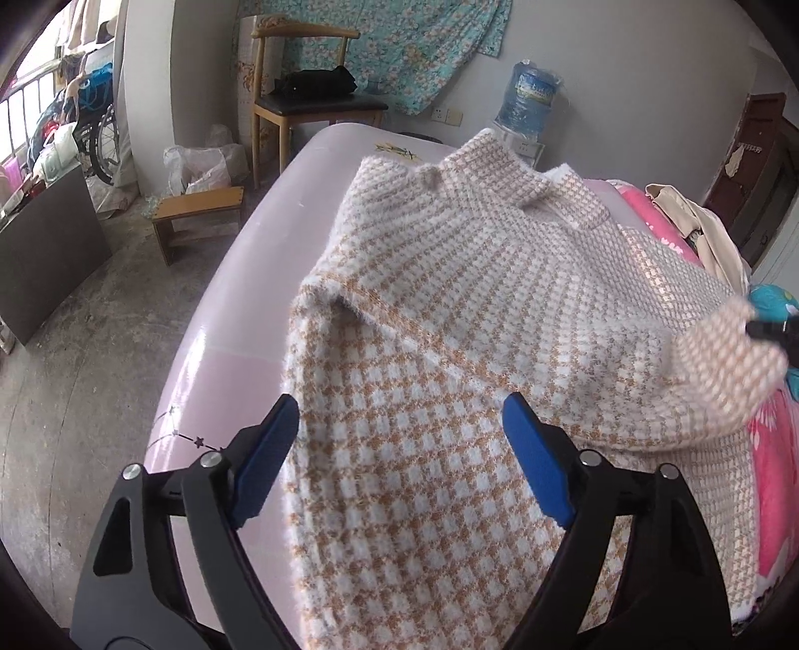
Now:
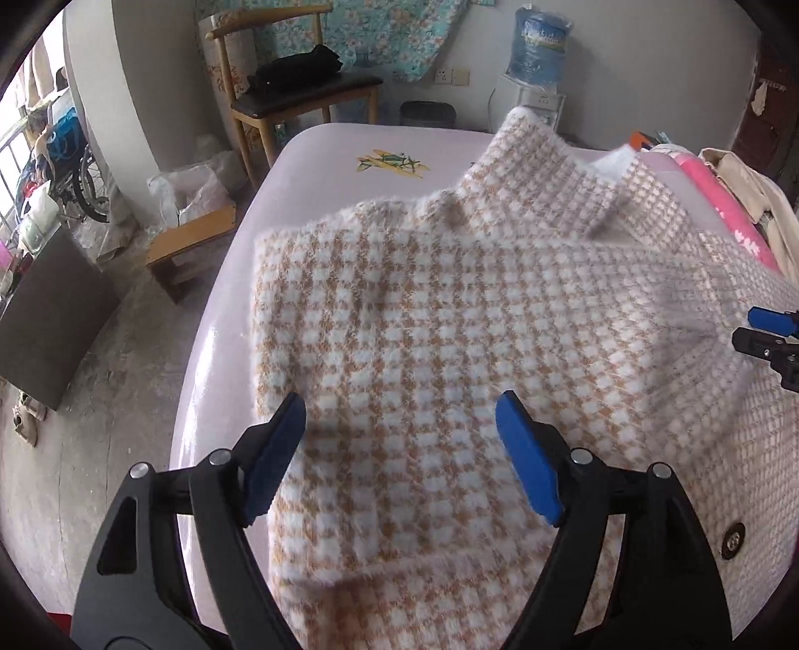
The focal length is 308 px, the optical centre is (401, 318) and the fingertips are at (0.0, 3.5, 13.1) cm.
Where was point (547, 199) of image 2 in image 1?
[495, 178]
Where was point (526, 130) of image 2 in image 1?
[488, 140]
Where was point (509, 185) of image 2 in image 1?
[472, 167]
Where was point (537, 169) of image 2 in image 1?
[492, 163]
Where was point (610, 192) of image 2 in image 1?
[542, 184]
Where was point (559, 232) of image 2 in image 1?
[500, 196]
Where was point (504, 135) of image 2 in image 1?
[473, 141]
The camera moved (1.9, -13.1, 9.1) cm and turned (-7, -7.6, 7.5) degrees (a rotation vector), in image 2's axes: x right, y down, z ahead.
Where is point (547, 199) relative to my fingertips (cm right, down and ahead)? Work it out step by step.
In image 1: (495, 178)
Lens distortion: too large to triangulate
Depth by eye ≈ 19.9 cm
Right of the camera ≈ 10.8 cm
Down from the camera ≈ -8.9 cm
From the fingertips = (right, down, depth) − fingertips = (10.8, -8.9, 19.9) − (0.0, 3.5, 13.1) = (10.8, -12.4, 6.8) cm
Would the fingertips close on that exact spot? no
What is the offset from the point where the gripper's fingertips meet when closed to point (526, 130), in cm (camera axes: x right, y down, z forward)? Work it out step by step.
In image 1: (488, 140)
Lens distortion: too large to triangulate
Depth by eye ≈ 20.2 cm
Right of the camera ≈ 10.2 cm
Down from the camera ≈ -15.4 cm
From the fingertips = (right, down, depth) − fingertips = (10.2, -15.4, 20.2) − (0.0, 3.5, 13.1) = (10.2, -18.9, 7.1) cm
Would the fingertips close on that exact spot? no
